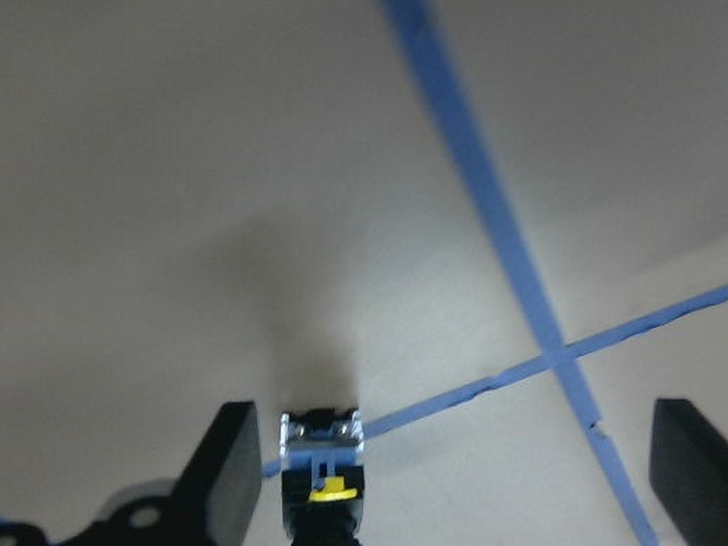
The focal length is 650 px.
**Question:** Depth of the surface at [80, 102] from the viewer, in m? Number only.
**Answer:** 0.184

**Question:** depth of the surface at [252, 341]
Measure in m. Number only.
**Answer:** 0.246

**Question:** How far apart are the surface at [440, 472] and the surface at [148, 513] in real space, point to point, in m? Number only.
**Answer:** 0.225

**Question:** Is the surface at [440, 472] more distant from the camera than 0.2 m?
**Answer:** yes

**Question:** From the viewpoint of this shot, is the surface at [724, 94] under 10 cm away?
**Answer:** no

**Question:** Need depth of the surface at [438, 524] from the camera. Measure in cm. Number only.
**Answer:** 33.5

